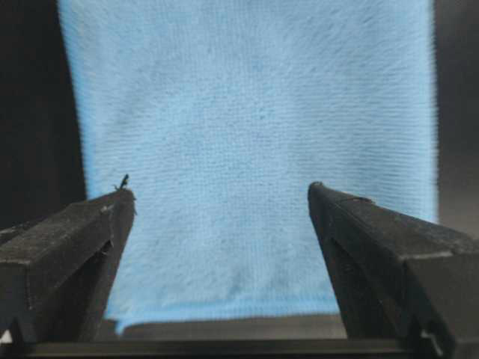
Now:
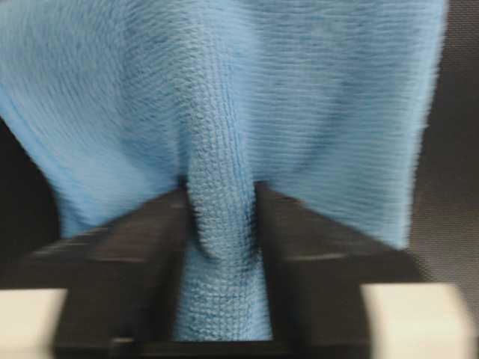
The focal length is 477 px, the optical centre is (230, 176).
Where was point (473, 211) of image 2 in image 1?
[442, 173]
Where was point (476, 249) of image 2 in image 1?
[447, 201]
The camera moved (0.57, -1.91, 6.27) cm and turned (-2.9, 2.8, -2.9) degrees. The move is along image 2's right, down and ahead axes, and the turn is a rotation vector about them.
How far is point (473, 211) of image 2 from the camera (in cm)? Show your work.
In image 1: (442, 173)
Lens distortion: small
Without the rotation = (442, 173) rotated by (2.9, -2.8, 2.9) degrees = (415, 159)
Parallax in x = 415 - 473 = -58 px
Pixels from centre = 415 - 230 = 185 px
Depth = (focal length * move right - pixels from centre * move ahead) / parallax = (477 * 0.57 - 185 * 6.27) / (-58) = (271.89 - 1159.95) / (-58) = -888.06 / (-58) = 15.3 cm
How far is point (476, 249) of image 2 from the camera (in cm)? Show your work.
In image 1: (447, 201)
Lens distortion: small
Without the rotation = (447, 201) rotated by (2.9, -2.8, 2.9) degrees = (418, 187)
Parallax in y = 187 - 249 = -62 px
Pixels from centre = 187 - 176 = 11 px
Depth = (focal length * move down - pixels from centre * move ahead) / parallax = (477 * (-1.91) - 11 * 6.27) / (-62) = (-911.07 - 68.97) / (-62) = -980.04 / (-62) = 15.8 cm
